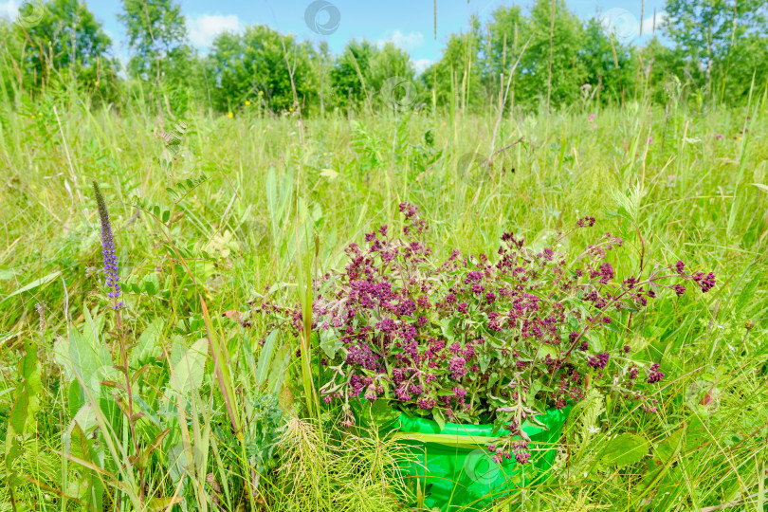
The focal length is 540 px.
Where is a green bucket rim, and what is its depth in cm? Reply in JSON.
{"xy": [469, 431], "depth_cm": 75.7}
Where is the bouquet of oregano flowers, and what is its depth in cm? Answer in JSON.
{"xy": [480, 328], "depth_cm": 83.2}
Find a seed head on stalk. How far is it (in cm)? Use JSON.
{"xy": [108, 249], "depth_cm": 64.6}
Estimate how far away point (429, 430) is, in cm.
76.5
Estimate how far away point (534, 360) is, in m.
0.775
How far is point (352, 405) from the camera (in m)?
0.821
